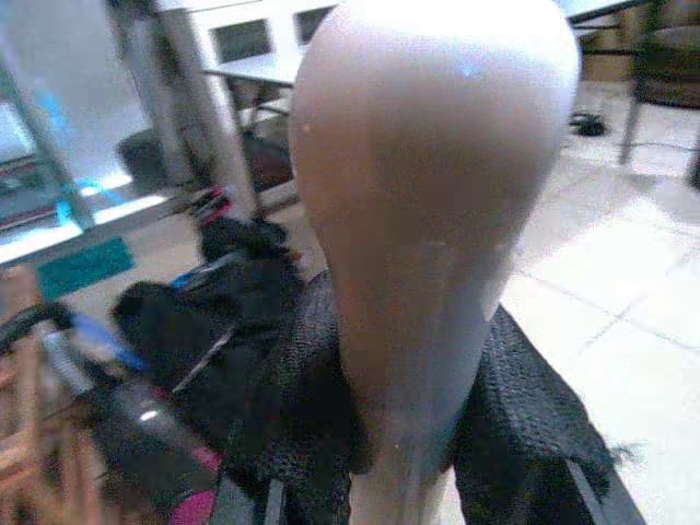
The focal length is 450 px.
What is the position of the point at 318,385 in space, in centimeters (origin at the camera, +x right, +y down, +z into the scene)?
(-0.5, 1.6, 6.1)

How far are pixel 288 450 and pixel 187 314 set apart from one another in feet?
2.995

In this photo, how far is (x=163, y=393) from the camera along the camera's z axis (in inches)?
32.69

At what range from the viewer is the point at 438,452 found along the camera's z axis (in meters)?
0.068

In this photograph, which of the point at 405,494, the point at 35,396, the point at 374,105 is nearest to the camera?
the point at 374,105

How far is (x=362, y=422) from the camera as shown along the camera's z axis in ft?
0.214

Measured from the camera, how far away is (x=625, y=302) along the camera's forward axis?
1262 mm

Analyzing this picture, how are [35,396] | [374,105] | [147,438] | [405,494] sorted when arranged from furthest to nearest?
[147,438], [35,396], [405,494], [374,105]

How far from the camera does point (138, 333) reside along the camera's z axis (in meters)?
0.886

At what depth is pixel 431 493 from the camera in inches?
3.08

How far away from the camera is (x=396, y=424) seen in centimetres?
6.2

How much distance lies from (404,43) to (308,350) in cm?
4.1

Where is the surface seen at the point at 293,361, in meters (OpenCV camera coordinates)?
(-0.008, 0.014, 0.062)

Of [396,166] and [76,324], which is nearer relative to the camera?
[396,166]

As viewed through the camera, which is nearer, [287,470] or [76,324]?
[287,470]

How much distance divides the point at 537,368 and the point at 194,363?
860 mm

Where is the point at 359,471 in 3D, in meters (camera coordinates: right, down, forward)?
(0.001, 0.035, 0.075)

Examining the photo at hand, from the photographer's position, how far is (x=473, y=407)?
0.204 ft

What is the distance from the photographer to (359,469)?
74 millimetres

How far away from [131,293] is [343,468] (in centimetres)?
100.0

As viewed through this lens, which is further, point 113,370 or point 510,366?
point 113,370

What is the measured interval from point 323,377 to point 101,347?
0.936 meters
